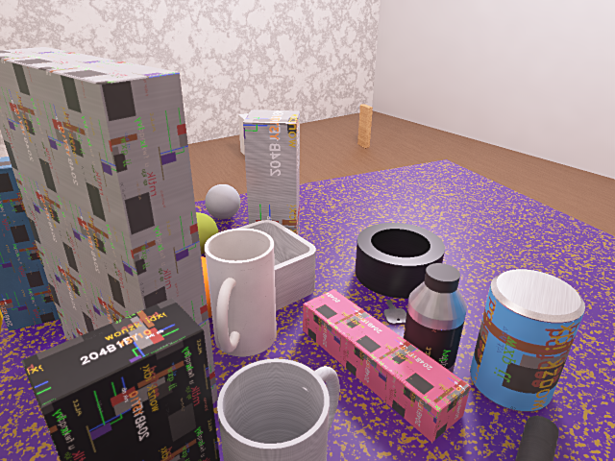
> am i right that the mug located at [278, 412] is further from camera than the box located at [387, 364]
no
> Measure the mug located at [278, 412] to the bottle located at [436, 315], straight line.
164 millimeters
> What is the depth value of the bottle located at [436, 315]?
403 millimeters
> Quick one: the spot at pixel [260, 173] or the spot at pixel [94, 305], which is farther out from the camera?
the spot at pixel [260, 173]
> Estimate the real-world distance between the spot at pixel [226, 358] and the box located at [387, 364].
166 millimeters
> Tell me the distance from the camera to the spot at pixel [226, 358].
464 millimeters
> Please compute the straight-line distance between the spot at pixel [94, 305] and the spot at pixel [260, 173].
279 millimeters
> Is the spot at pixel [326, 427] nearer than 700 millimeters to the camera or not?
yes
